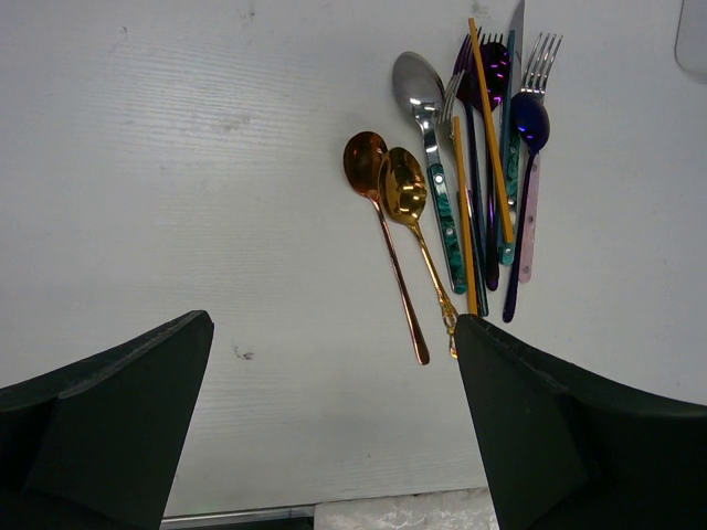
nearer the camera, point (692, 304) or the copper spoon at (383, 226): the copper spoon at (383, 226)
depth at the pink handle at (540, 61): 381 millimetres
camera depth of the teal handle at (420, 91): 354 millimetres
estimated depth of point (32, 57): 309 millimetres
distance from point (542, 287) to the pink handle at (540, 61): 204 millimetres
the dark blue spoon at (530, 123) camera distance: 367 millimetres
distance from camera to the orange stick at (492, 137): 362 millimetres
